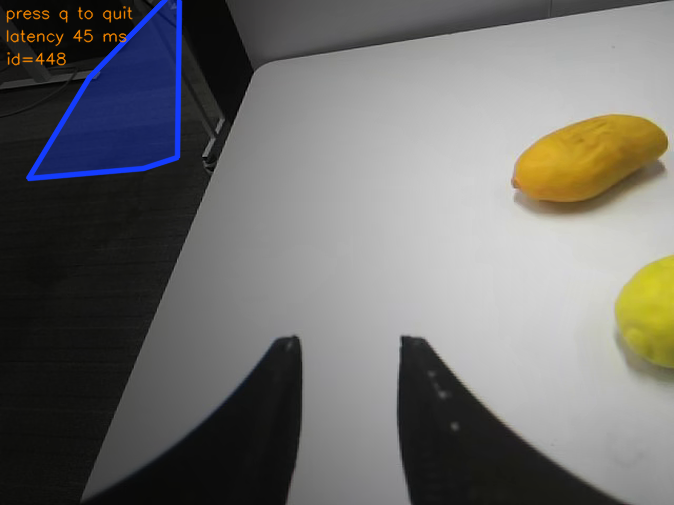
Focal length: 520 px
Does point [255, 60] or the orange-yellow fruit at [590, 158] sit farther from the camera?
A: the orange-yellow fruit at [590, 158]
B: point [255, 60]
B
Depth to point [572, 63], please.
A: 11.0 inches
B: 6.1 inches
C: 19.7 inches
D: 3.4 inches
C
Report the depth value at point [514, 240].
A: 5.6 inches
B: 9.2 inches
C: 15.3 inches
C
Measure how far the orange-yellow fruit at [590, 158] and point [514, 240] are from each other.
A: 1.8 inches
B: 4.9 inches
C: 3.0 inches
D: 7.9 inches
C
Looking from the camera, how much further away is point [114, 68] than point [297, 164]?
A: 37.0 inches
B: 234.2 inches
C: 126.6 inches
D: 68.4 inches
D
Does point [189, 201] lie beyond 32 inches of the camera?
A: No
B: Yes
B
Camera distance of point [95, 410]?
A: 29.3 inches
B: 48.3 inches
B
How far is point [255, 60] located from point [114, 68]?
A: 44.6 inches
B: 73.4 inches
B
